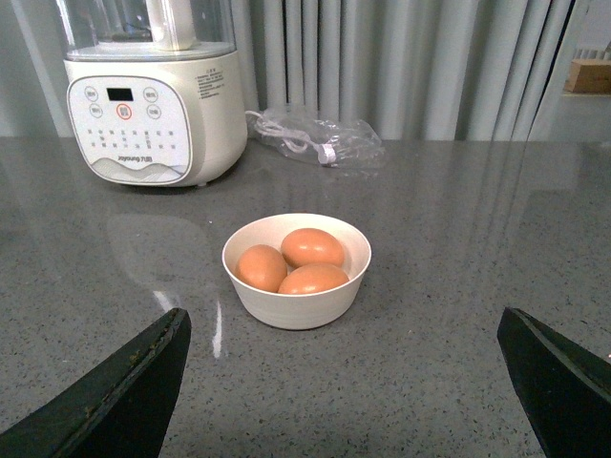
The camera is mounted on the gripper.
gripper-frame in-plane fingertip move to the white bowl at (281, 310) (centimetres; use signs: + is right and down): -2.6, 11.3
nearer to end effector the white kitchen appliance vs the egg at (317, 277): egg
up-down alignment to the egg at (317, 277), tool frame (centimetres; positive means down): 9.8
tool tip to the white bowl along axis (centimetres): 13.1
